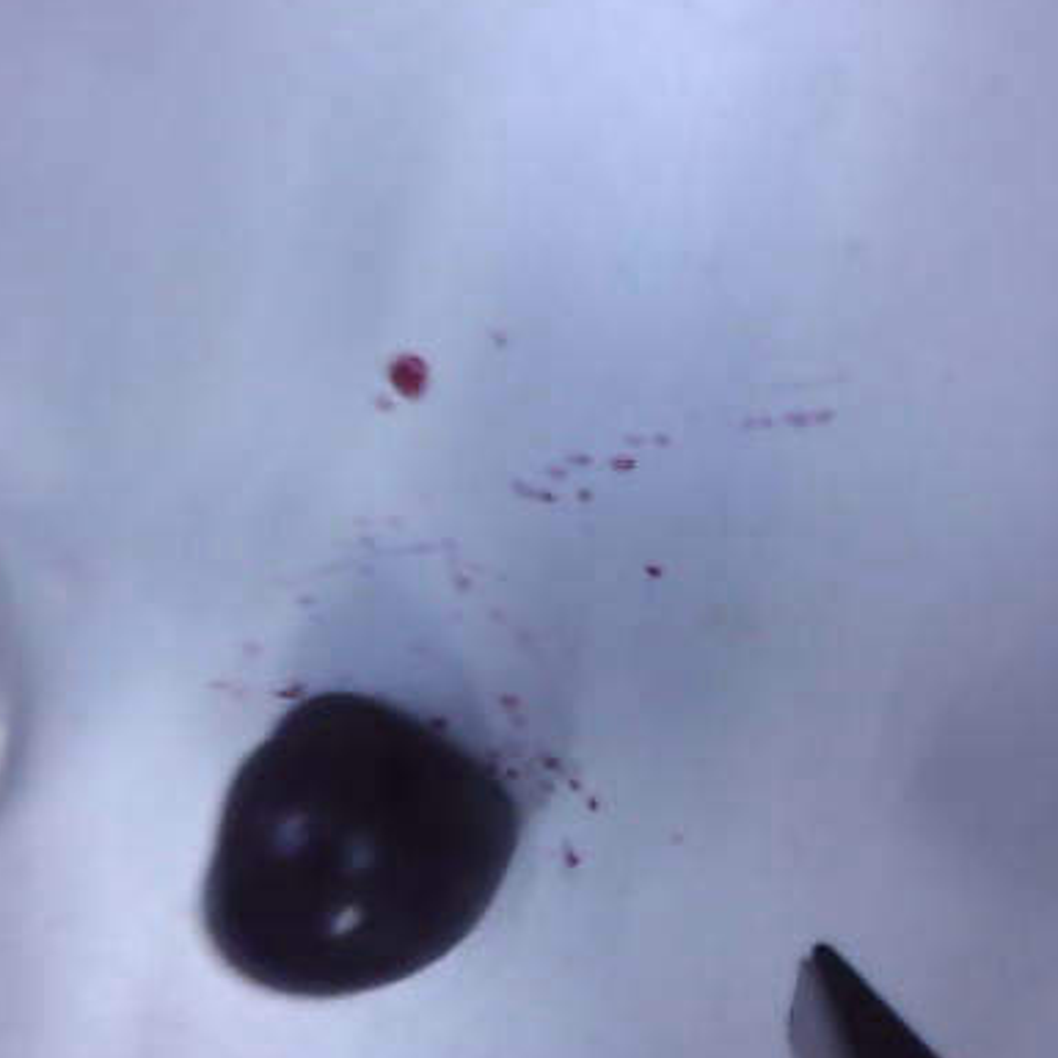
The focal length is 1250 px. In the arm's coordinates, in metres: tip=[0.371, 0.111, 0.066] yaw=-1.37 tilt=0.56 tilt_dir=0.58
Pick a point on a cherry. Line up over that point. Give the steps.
Cherry: at (356, 844)
Spot straight below the gripper: (416, 886)
Offset right in the image ≈ -0.004 m
Offset up in the image ≈ 0.004 m
Image right, in the arm's axes = (cos(yaw), sin(yaw)) = (cos(-1.37), sin(-1.37)) = (0.199, -0.980)
Image up, in the arm's axes = (-sin(yaw), cos(yaw)) = (0.980, 0.199)
Move = offset right × image right + offset up × image up = -0.004 × (0.199, -0.980) + 0.004 × (0.980, 0.199) = (0.003, 0.005) m
Goal = tip + move = (0.371, 0.111) + (0.003, 0.005) = (0.374, 0.116) m
Length of the move = √(0.003² + 0.005²) = 0.006 m
Lined up before the move (within 0.02 m)? 0.006 < 0.02, so yes
